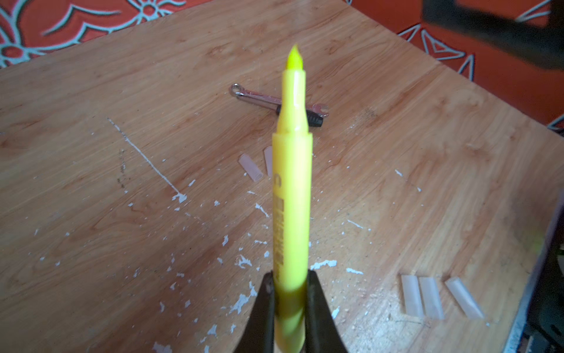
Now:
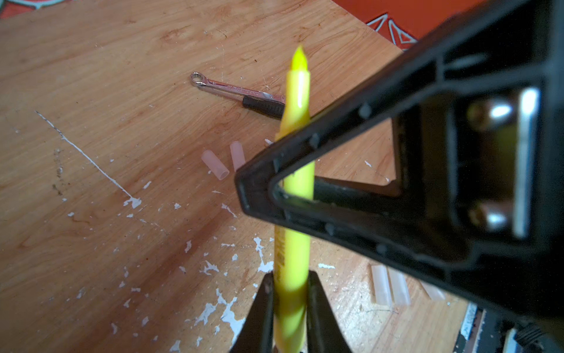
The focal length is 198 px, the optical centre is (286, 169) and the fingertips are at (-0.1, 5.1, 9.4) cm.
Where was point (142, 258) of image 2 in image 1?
[186, 247]
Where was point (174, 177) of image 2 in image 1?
[214, 177]
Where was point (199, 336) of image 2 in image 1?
[233, 324]
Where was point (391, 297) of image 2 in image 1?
[422, 309]
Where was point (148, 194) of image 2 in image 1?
[192, 191]
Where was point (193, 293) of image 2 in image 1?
[229, 283]
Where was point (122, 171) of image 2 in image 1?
[172, 170]
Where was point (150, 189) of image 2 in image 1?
[194, 186]
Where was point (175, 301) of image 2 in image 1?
[213, 288]
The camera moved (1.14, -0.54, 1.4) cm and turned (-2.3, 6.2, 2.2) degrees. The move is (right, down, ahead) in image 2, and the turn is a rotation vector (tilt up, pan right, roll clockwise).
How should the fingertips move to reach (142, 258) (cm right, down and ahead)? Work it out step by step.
Same point in image 1: (186, 247)
Lens distortion: small
Without the rotation = (186, 247) rotated by (2.3, -6.2, -2.2) degrees = (162, 247)
Parallax in x = 162 - 142 = 20 px
Pixels from centre = 162 - 286 = -124 px
Depth = (focal length · move right - pixels from centre · move ahead) / parallax = (198 · 1.14 - (-124) · 1.4) / 20 = (225.72 - (-173.6)) / 20 = 399.32 / 20 = 20.0 cm
Right of the camera ≈ -14.7 cm
Down from the camera ≈ 8.4 cm
From the fingertips = (right, down, depth) - fingertips = (-14.7, 8.4, 20.0) - (-0.1, 5.1, 9.4) = (-14.6, 3.3, 10.6) cm
Would the fingertips close on that exact spot? no
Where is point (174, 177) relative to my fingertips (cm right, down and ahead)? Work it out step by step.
Same point in image 1: (214, 177)
Lens distortion: small
Without the rotation = (214, 177) rotated by (2.3, -6.2, -2.2) degrees = (189, 173)
Parallax in x = 189 - 174 = 15 px
Pixels from centre = 189 - 286 = -97 px
Depth = (focal length · move right - pixels from centre · move ahead) / parallax = (198 · 1.14 - (-97) · 1.4) / 15 = (225.72 - (-135.8)) / 15 = 361.52 / 15 = 24.1 cm
Right of the camera ≈ -13.8 cm
Down from the camera ≈ 0.9 cm
From the fingertips = (right, down, depth) - fingertips = (-13.8, 0.9, 24.1) - (-0.1, 5.1, 9.4) = (-13.7, -4.2, 14.7) cm
Would the fingertips close on that exact spot? no
